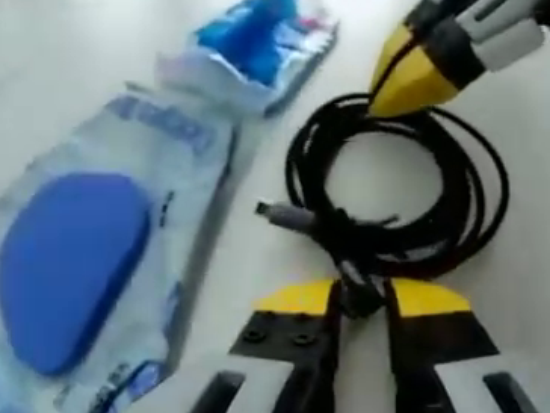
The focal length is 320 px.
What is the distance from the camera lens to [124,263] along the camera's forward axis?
5.16 inches

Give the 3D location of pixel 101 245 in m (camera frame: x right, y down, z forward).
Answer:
(-0.081, 0.021, 0.132)

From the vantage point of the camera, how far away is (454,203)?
138mm

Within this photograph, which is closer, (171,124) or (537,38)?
(537,38)

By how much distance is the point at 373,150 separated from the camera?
0.173 meters

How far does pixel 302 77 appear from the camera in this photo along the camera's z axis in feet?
0.681

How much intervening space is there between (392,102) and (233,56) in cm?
10.2

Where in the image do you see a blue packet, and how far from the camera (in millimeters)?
(262, 40), 213 millimeters

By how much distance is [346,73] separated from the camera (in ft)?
0.697

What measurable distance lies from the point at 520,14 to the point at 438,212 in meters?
0.100

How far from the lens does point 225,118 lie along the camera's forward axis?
15.8 centimetres

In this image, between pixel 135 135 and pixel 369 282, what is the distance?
140mm

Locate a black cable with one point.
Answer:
[476, 189]

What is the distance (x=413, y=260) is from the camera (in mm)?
132

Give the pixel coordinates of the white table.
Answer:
(44, 47)

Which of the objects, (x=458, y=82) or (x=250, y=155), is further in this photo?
(x=250, y=155)

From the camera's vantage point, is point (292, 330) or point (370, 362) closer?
point (292, 330)

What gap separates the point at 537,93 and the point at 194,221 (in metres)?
0.294

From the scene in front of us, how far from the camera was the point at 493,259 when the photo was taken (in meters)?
0.132

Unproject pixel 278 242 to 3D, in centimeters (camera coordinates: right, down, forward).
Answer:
(0.1, 1.6, 14.6)
